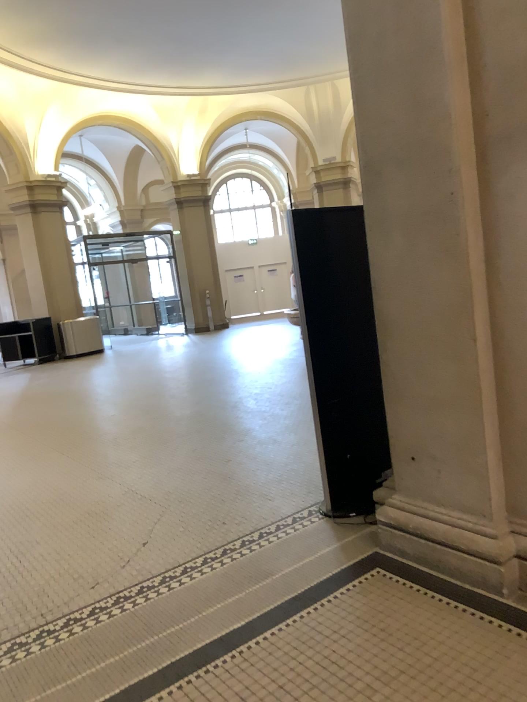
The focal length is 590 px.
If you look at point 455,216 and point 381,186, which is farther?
point 381,186

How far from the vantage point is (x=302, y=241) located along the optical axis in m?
3.36

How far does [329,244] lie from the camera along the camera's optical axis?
3.41m

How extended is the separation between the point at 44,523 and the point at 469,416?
115 inches

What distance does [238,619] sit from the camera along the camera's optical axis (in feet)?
8.36

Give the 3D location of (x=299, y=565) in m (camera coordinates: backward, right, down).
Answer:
(-2.97, 0.18, 1.10)

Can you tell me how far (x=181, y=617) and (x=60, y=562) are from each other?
106 centimetres

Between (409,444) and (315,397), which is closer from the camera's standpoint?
(409,444)

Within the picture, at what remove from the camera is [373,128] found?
2.67 metres

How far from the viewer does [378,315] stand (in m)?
2.81

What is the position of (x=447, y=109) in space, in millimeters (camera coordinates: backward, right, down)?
(-2342, 730, -956)

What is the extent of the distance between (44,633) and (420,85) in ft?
9.49

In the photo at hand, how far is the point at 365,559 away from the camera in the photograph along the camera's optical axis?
2.93 metres

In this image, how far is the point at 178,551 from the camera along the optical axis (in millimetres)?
3305

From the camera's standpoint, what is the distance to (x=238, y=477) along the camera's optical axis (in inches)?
173

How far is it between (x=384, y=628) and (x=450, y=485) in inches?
27.4

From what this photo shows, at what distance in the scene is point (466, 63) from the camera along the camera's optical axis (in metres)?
2.37

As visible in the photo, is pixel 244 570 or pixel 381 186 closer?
pixel 381 186

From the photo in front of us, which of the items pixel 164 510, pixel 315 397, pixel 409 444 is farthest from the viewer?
pixel 164 510

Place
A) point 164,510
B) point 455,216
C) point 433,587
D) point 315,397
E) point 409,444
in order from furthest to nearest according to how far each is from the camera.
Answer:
point 164,510, point 315,397, point 409,444, point 433,587, point 455,216

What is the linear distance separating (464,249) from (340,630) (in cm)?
164

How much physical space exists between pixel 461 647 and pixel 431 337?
1.24 metres

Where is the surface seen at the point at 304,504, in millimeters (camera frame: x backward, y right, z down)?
(-3740, 256, 993)
